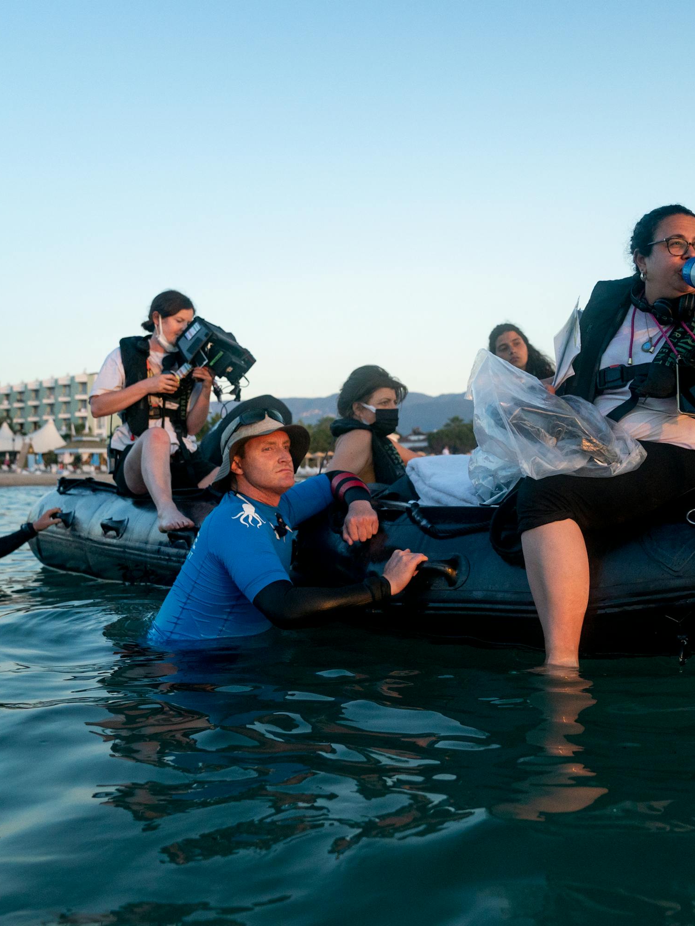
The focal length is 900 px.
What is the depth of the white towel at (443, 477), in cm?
461.3
